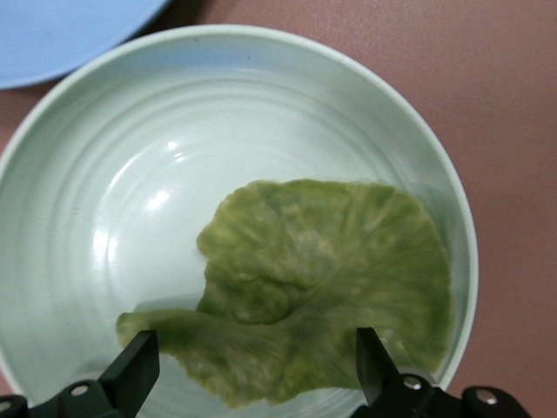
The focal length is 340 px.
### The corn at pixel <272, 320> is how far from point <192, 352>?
The camera can't see the corn from here.

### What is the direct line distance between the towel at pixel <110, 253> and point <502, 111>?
No towel in view, so I can't say.

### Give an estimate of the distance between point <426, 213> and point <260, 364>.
9.4 cm or so.

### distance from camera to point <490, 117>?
It's about 14.9 cm away.

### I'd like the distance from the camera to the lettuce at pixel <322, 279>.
Approximately 14.9 cm.

